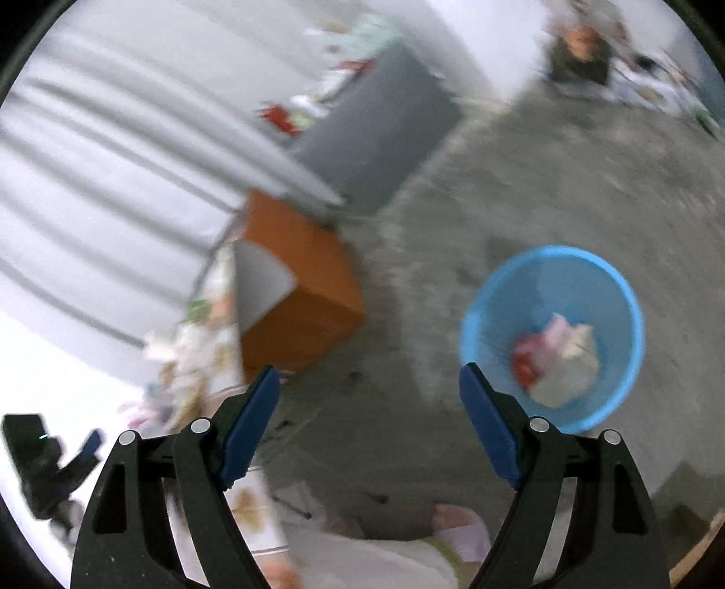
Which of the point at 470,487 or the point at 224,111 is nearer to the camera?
the point at 470,487

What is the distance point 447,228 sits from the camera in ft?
2.503

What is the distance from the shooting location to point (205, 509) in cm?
3.9

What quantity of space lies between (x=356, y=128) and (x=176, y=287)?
3.681ft

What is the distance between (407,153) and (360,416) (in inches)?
34.56

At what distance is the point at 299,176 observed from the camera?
109.0 cm

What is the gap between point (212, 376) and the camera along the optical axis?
13.19 inches

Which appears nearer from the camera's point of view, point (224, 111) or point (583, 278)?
point (583, 278)

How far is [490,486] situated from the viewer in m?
0.426

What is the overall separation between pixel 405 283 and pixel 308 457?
0.636 metres

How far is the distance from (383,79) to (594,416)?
0.995 meters

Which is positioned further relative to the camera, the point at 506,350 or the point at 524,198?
the point at 524,198

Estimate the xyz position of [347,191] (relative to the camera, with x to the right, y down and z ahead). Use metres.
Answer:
(-0.070, -0.376, 0.926)

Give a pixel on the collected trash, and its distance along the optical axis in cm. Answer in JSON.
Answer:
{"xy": [558, 363], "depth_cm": 39.9}

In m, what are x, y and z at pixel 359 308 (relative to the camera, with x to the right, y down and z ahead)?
(-0.025, 0.029, 0.848)

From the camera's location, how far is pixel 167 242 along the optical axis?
39.95 inches

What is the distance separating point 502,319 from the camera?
1.351 ft

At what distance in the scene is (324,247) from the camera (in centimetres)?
98.1
